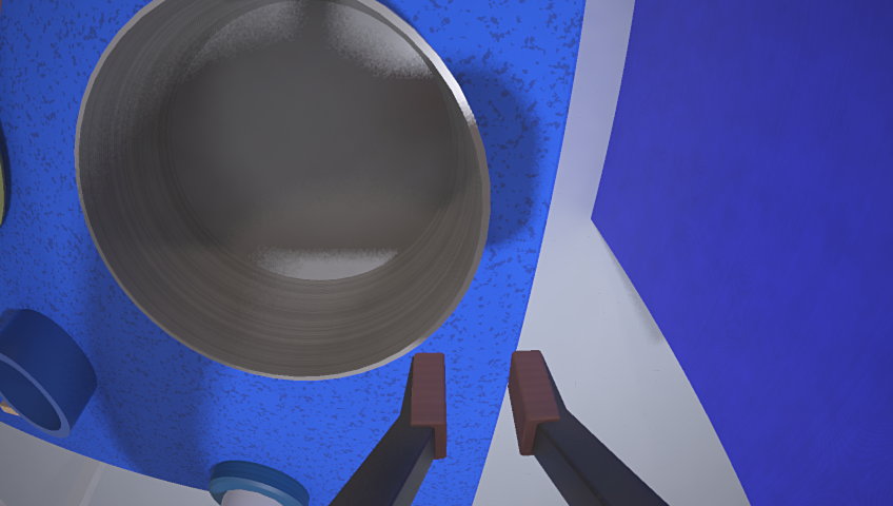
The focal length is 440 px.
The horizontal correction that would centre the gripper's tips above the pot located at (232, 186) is 7.4 cm.
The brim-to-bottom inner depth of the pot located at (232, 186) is 5.8 cm.
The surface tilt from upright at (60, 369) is 0°.
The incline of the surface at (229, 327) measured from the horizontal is 86°.
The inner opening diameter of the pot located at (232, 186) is 14.1 cm.
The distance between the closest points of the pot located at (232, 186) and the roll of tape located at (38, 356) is 17.1 cm.
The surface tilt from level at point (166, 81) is 80°.
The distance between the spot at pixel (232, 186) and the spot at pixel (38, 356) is 21.0 cm.
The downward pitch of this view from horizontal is 59°.
